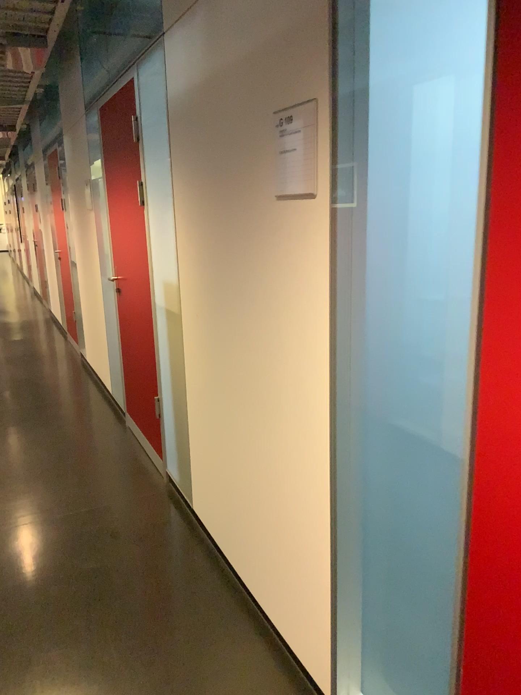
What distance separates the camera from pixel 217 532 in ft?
8.11

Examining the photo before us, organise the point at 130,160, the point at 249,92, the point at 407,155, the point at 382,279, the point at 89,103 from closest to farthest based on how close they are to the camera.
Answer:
the point at 407,155 → the point at 382,279 → the point at 249,92 → the point at 130,160 → the point at 89,103

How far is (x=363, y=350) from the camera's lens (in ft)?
4.70

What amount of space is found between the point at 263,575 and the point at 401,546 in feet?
2.48

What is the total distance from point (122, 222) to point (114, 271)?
1.17 feet

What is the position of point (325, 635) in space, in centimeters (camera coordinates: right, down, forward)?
(19, 84, 164)

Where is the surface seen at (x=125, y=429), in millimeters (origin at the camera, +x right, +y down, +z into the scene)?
(-930, 615, 3990)

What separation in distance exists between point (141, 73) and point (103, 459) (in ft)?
7.10

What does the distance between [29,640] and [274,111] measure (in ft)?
6.32

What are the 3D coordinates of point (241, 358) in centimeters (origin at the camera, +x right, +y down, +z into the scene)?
(-6, 6, 196)

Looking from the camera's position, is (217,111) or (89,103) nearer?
(217,111)

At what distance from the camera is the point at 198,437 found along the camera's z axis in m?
2.56

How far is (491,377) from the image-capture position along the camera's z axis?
3.14ft

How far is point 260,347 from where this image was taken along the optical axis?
5.93ft

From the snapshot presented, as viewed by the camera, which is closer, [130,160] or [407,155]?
[407,155]

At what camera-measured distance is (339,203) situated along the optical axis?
1.35 metres

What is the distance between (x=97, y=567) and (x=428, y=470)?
170 cm

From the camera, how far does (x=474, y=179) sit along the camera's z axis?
3.09ft

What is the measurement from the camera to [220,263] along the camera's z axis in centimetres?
205

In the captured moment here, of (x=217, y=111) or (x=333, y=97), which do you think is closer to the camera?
(x=333, y=97)

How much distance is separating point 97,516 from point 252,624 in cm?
110

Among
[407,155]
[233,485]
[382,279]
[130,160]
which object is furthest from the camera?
[130,160]

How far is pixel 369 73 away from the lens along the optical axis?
1.28 metres
